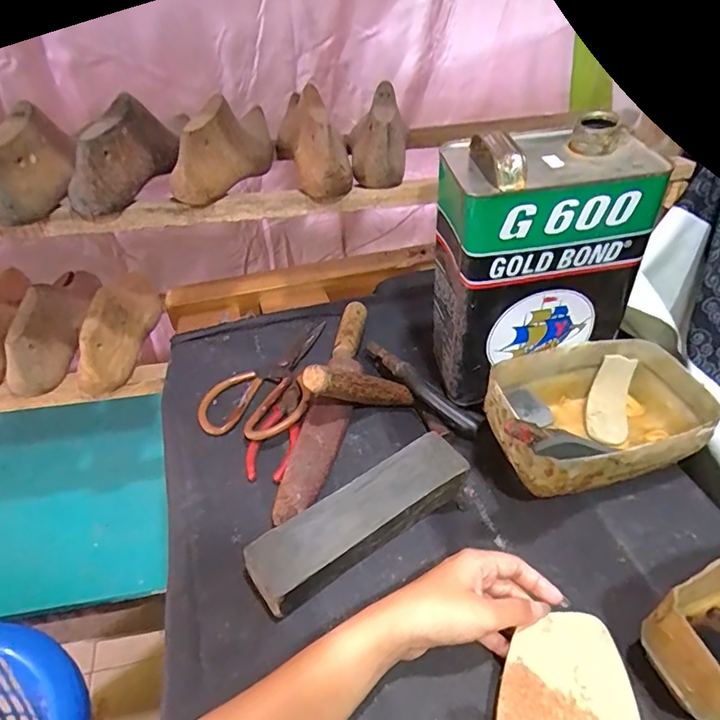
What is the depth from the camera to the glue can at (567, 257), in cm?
49.9
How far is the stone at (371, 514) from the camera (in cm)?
43.3
